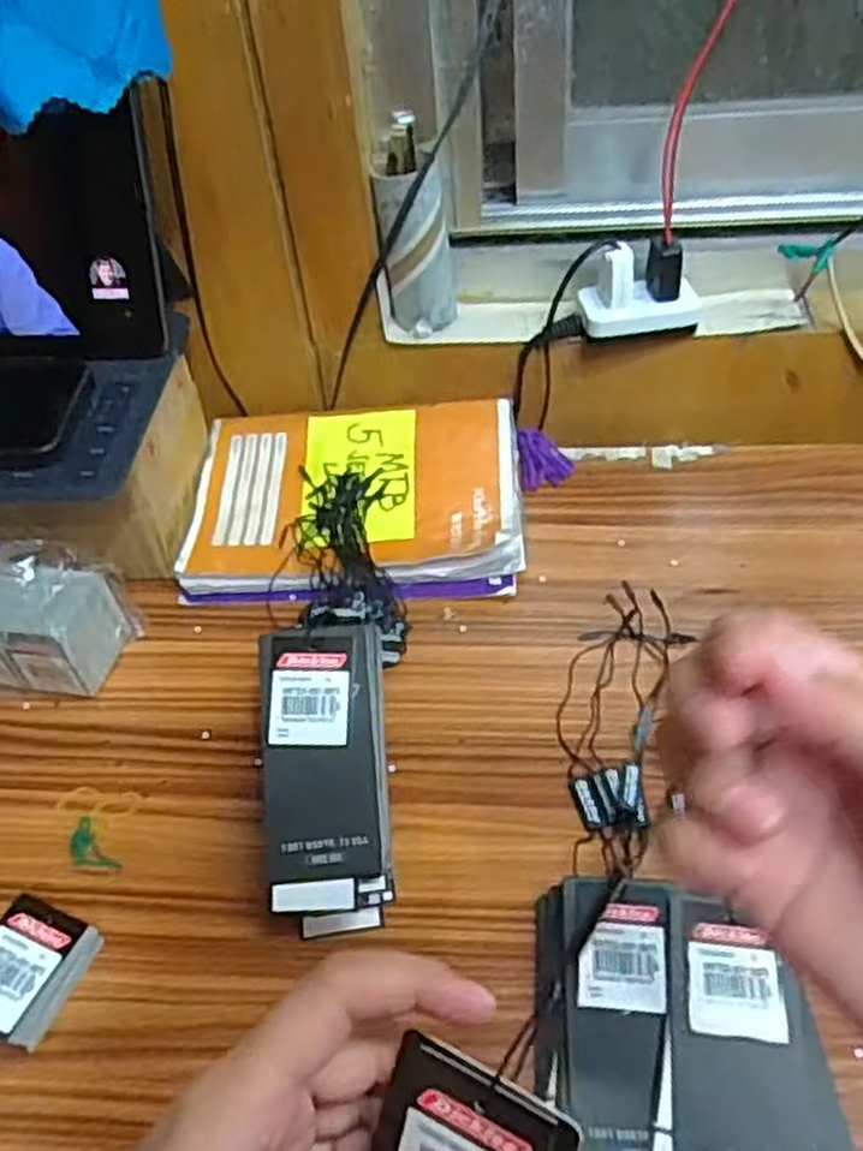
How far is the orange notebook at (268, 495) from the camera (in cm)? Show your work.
Endpoints: (179, 552), (524, 525)
Physical size ≈ 21.9 cm
Size in the image = √((524 − 179)² + (552 − 525)²) = 346 px
Focal length ≈ 920 px
Depth = focal length × physical size ÷ size in the image = 920 × 21.9 ÷ 346 = 58.2 cm
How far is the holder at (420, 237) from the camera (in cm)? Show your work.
Endpoints: (404, 174), (427, 335)
Physical size ≈ 10.1 cm
Size in the image = √((427 − 404)² + (335 − 174)²) = 163 px
Depth = focal length × physical size ÷ size in the image = 920 × 10.1 ÷ 163 = 57.0 cm
